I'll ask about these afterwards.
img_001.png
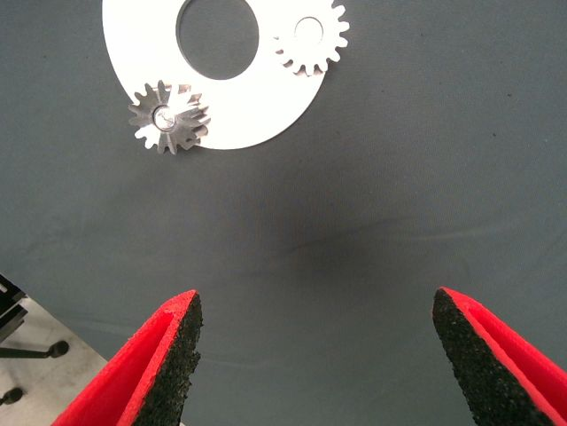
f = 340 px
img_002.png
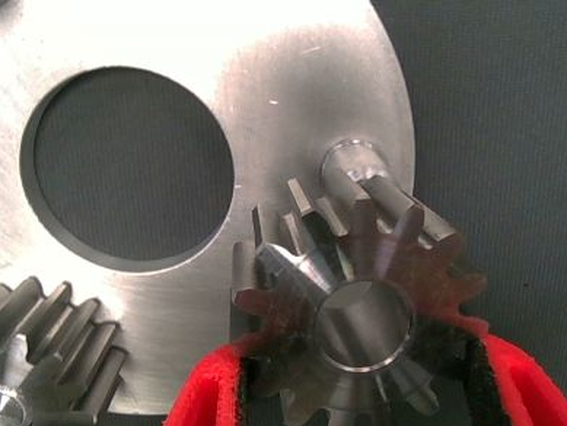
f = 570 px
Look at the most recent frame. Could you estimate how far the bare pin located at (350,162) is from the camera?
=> 4.7 in
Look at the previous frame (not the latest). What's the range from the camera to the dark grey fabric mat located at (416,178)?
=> 9.3 in
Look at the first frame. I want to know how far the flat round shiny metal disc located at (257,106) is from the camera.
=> 8.4 in
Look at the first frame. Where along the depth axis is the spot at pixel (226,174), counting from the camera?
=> 9.4 in
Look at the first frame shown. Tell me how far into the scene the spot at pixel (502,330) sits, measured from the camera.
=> 3.0 in
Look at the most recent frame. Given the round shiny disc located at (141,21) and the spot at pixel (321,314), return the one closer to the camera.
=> the spot at pixel (321,314)
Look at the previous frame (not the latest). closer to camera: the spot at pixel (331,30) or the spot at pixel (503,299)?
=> the spot at pixel (331,30)
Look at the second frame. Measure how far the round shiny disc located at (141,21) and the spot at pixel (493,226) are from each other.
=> 3.8 in
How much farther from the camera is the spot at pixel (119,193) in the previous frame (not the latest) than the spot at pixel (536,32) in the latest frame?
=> 4.7 in
